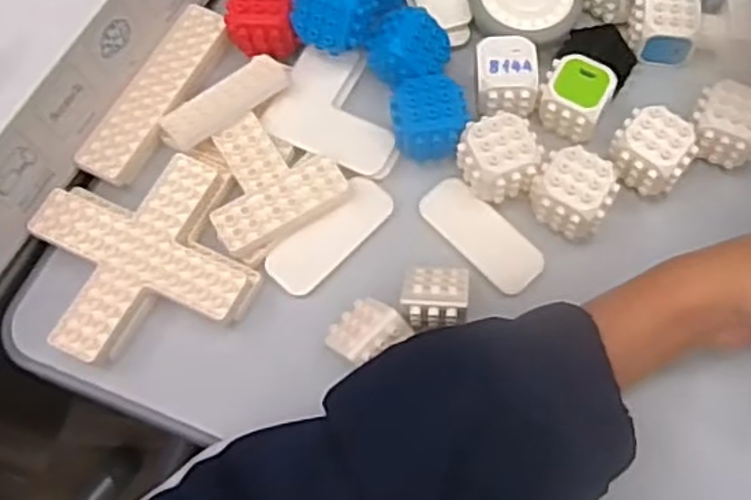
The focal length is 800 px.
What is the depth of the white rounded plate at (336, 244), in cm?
38.2
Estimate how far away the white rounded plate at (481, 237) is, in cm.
38.6
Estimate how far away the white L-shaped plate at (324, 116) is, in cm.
40.6
